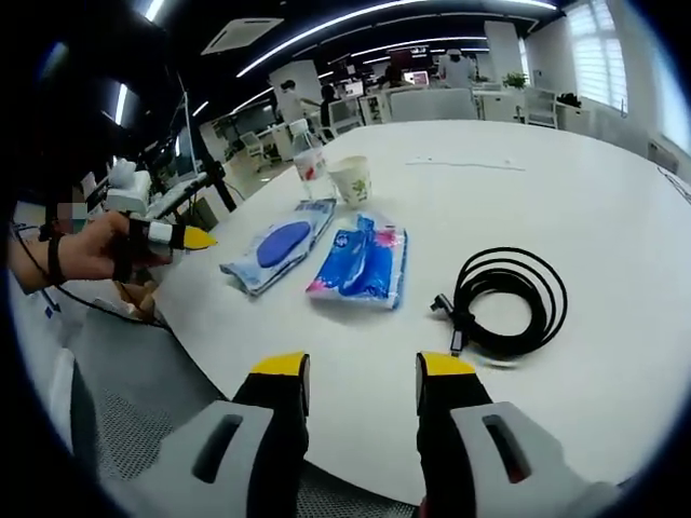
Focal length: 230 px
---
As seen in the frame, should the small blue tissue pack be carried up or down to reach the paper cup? up
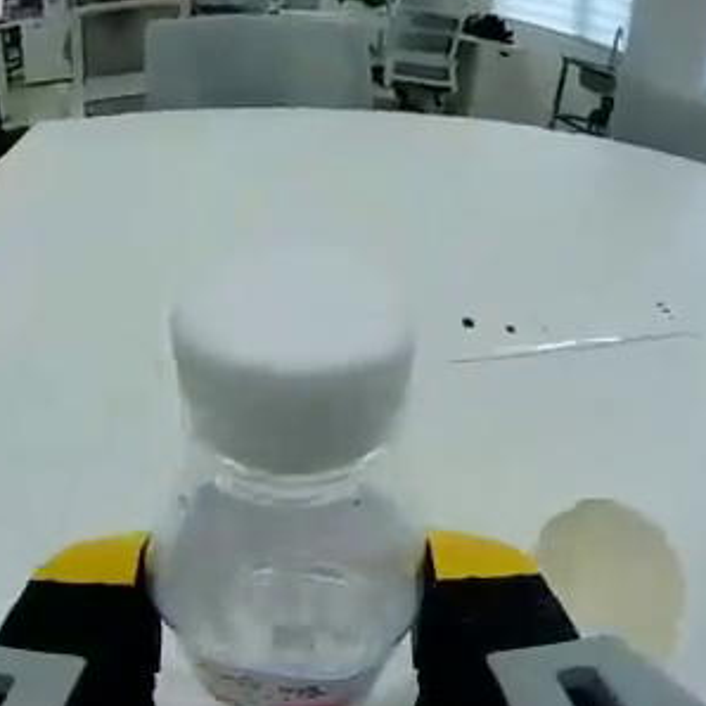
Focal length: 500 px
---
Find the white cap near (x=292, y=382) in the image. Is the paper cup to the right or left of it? right
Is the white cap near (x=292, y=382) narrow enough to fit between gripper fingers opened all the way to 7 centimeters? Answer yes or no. yes
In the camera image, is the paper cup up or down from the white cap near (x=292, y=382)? down
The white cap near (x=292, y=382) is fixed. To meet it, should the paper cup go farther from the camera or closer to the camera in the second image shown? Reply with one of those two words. closer
